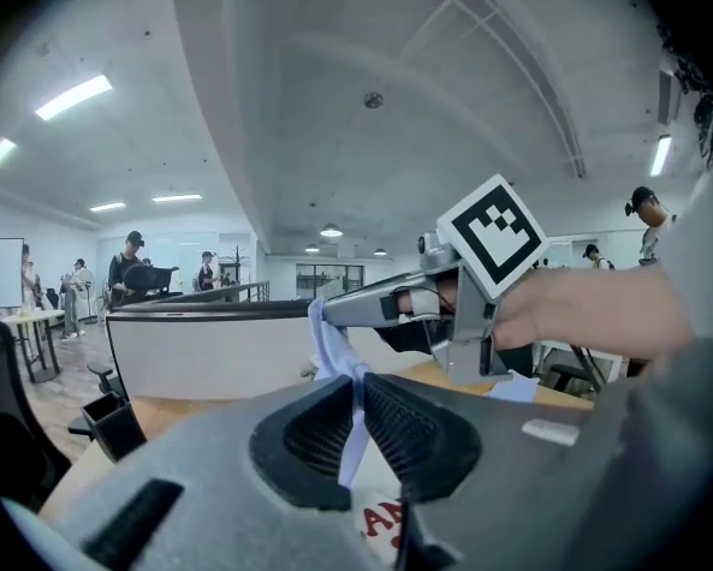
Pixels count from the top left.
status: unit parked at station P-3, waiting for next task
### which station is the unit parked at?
station P-3

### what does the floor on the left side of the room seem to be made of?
it looks like wood or wood-effect planks.

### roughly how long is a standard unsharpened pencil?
about 19 cm

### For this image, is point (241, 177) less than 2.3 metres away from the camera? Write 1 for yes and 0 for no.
1

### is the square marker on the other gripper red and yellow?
no, the square marker is black and white.

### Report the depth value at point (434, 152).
2.9 metres.

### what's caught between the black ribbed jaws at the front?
a pale, bluish-white cloth

